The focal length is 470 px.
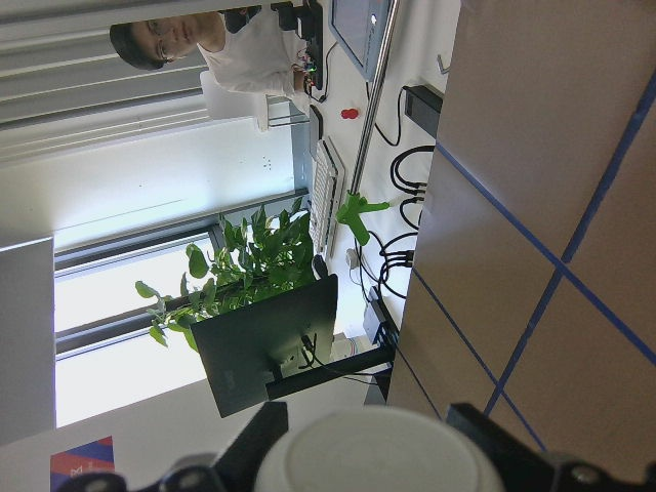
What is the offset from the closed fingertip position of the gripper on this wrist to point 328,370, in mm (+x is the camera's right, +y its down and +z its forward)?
(-23, 248, 986)

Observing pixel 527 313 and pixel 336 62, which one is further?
pixel 336 62

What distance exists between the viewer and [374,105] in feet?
2.58

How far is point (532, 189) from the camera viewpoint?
48.5cm

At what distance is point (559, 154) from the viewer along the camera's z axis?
439 mm

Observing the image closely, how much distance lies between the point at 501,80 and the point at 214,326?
0.70 m

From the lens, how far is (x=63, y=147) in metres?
3.18

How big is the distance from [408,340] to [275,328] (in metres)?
0.30

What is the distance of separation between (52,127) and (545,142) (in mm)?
3396

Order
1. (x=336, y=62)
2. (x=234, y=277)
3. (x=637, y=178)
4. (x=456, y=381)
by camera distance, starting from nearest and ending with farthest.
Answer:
1. (x=637, y=178)
2. (x=456, y=381)
3. (x=336, y=62)
4. (x=234, y=277)

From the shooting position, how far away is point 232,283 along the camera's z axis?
297.4 centimetres

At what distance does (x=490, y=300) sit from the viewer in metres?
0.61

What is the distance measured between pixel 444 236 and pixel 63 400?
2891 millimetres

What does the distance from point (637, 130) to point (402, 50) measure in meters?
0.48

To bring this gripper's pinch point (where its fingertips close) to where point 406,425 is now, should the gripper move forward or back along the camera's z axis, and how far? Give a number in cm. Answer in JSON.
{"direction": "back", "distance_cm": 3.5}

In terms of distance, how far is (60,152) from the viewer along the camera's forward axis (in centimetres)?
319.1

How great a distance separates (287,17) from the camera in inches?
41.74

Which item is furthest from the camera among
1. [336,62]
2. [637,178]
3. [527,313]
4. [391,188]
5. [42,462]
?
[42,462]

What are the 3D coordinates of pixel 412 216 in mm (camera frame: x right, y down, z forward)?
(149, -50, 895)

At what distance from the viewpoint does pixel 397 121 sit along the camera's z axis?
0.85 metres

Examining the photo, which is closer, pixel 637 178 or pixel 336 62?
pixel 637 178

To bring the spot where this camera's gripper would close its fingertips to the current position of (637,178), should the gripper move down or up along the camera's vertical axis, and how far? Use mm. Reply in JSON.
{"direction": "up", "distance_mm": 111}

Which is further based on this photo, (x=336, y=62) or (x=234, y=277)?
(x=234, y=277)

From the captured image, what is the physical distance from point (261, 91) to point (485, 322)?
1.14 meters

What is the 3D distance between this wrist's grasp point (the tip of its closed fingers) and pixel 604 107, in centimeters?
34.9

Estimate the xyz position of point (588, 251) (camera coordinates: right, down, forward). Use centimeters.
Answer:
(23.6, 0.8, 43.8)

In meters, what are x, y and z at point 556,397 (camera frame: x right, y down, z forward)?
(0.254, 0.176, 0.541)
